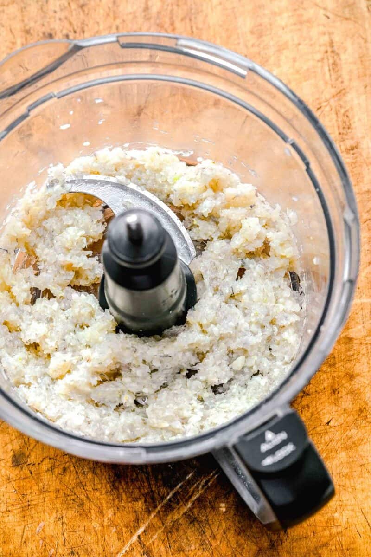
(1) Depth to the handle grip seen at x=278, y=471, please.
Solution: Around 49.4 centimeters.
